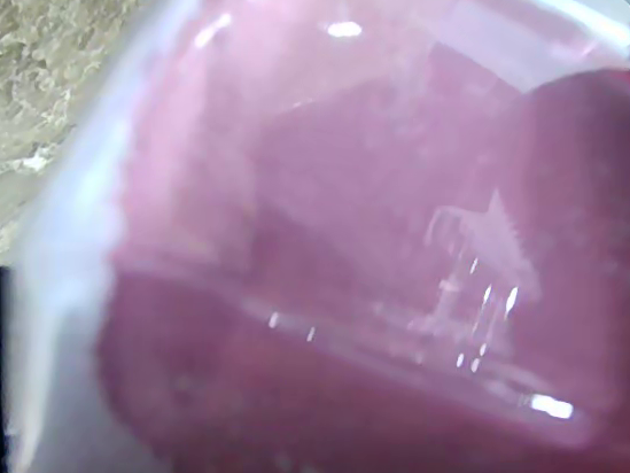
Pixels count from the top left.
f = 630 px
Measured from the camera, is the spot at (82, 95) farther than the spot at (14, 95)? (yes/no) yes
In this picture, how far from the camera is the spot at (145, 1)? Somewhere near 28.5 centimetres.
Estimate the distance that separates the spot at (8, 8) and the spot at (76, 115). 9.2 centimetres or so.
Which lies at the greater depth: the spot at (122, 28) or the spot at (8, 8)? The spot at (122, 28) is more distant.
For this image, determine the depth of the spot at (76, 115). About 30.8 centimetres from the camera.
